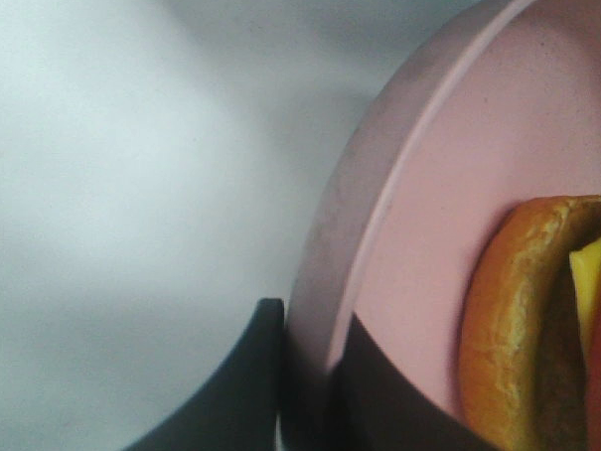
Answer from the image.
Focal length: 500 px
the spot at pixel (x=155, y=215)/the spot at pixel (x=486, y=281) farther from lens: the spot at pixel (x=155, y=215)
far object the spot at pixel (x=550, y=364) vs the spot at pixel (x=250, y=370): the spot at pixel (x=550, y=364)
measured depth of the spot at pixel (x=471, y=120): 14 cm
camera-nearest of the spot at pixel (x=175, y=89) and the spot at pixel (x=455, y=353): the spot at pixel (x=455, y=353)
